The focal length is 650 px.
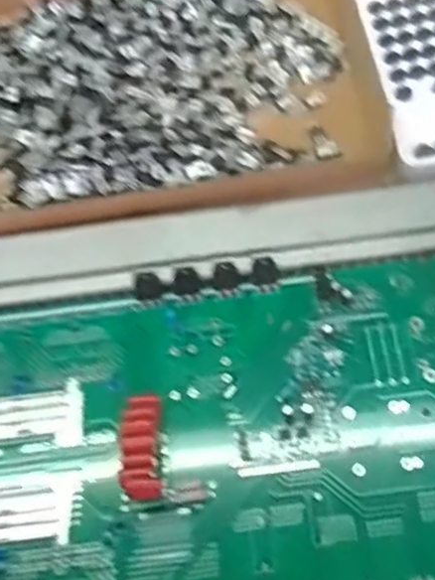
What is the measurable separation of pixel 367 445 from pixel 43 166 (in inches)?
10.70

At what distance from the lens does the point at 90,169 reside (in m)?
0.428

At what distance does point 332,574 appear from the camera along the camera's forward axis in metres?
0.315

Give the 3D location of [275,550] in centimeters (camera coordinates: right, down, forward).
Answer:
(2.9, 12.3, 32.3)

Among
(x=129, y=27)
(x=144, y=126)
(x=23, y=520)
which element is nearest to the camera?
(x=23, y=520)

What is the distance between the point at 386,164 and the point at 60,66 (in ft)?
0.809

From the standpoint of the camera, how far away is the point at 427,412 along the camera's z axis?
34.2 cm

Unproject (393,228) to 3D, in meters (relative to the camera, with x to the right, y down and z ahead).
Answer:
(0.108, -0.038, 0.390)

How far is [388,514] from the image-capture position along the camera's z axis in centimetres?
32.4

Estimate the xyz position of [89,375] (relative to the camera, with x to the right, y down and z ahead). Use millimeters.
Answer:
(-71, 47, 382)

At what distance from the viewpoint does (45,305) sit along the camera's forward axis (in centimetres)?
41.3

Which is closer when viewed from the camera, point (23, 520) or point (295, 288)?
point (23, 520)

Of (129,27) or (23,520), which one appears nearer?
(23,520)

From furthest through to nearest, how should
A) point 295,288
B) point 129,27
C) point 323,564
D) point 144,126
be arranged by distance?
1. point 129,27
2. point 144,126
3. point 295,288
4. point 323,564

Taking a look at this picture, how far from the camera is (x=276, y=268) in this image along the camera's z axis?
390 mm

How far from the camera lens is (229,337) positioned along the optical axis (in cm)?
38.0

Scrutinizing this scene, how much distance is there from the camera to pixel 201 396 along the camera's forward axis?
1.194 feet

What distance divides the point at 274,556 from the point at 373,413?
8.6cm

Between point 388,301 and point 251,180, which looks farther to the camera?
point 251,180

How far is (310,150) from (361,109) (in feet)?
0.165

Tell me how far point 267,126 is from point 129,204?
4.40 inches

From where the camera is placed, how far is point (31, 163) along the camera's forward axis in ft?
1.482

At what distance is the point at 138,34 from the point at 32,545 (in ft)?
1.147
